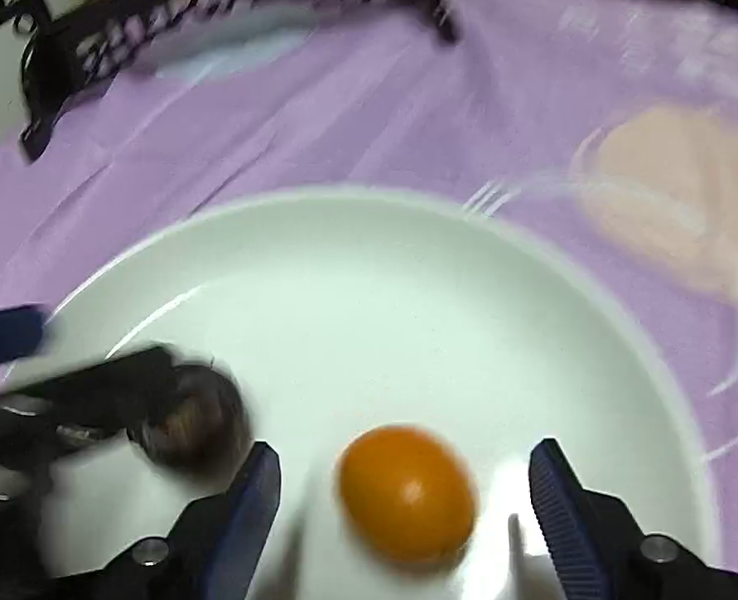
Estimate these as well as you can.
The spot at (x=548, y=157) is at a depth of 25.0 cm.
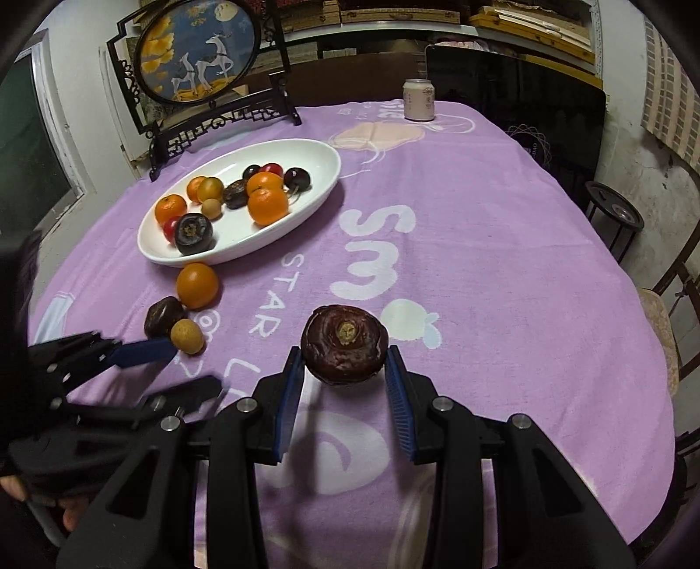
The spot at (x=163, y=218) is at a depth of 26.5 cm.
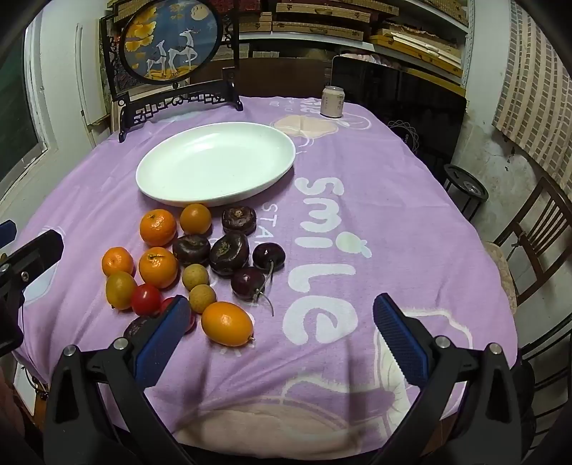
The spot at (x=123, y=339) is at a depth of 6.1 cm.
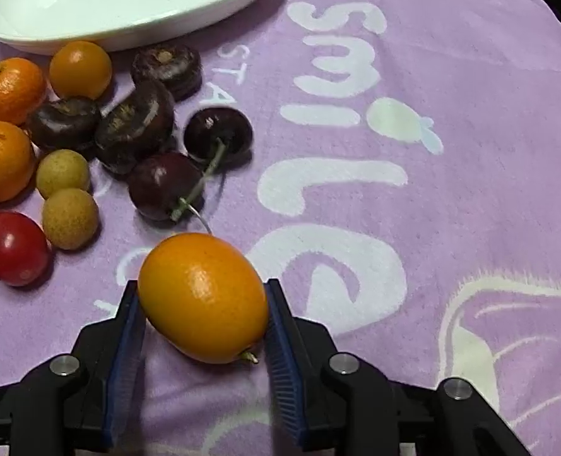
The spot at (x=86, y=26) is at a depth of 22.9 cm.
